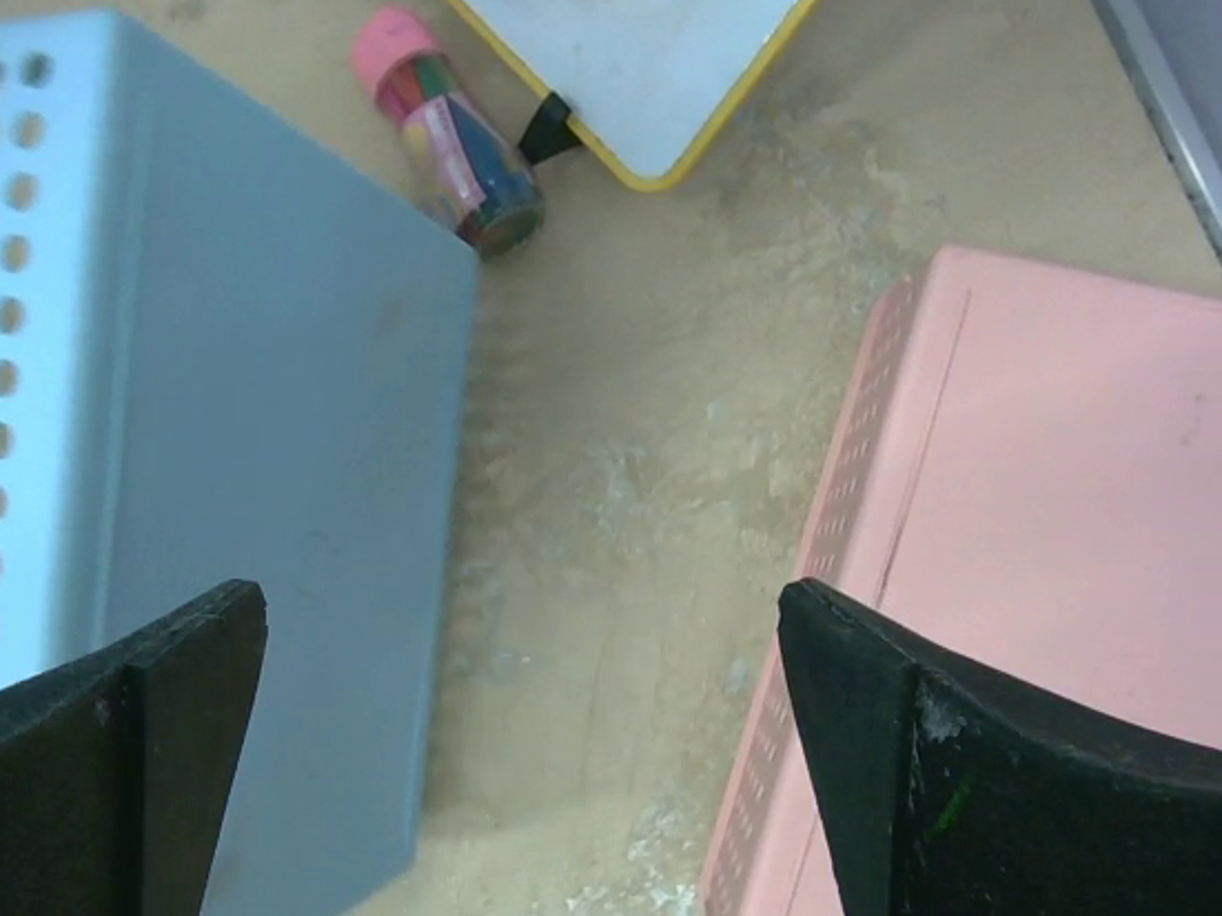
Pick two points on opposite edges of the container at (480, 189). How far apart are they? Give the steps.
Real size: about 12.7 cm
Edges: (361, 32), (518, 244)
Apparent size = sqrt((518 - 361)^2 + (244 - 32)^2) = 264 px
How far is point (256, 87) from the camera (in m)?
0.46
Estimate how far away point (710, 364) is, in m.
0.40
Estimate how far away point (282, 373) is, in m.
0.26
